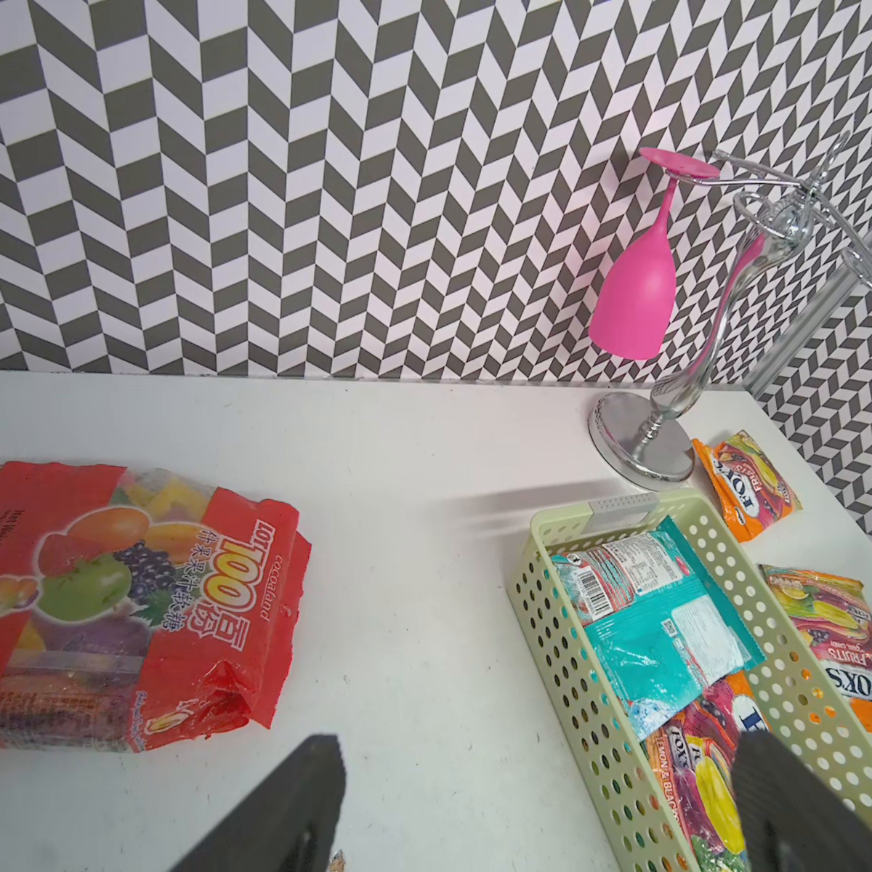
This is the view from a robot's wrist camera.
Which way along the image's horizontal axis does the red bag at pixel (93, 615) need to go to meet the basket at pixel (805, 710)? Reply with left or right. Format: JSON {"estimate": "right"}
Hey, can you tell me whether the red bag at pixel (93, 615) is closer to the camera or farther from it than the basket at pixel (805, 710)? Format: JSON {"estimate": "closer"}
